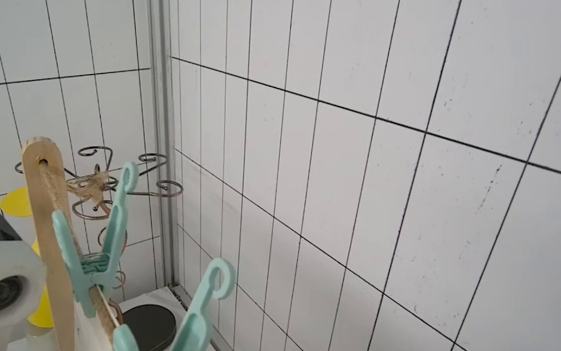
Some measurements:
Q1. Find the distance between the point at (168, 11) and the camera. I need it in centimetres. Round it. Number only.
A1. 70

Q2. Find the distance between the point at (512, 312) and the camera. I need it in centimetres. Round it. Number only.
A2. 32

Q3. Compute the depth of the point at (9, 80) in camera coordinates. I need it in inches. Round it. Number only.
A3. 23

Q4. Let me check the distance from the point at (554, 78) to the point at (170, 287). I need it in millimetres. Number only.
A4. 771

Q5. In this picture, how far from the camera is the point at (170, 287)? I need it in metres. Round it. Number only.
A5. 0.86

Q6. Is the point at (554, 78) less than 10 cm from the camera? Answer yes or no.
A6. No

